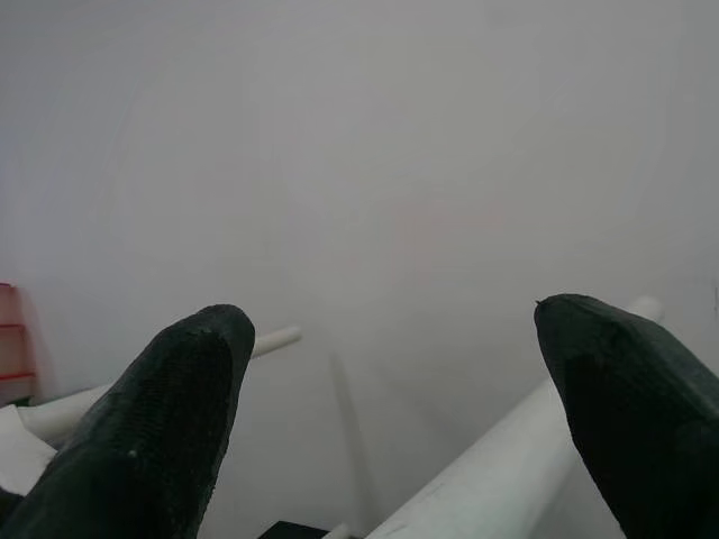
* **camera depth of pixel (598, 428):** 3.0 in
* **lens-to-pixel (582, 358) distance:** 3.1 in
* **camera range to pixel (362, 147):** 31.3 in
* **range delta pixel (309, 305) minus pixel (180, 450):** 30.8 in
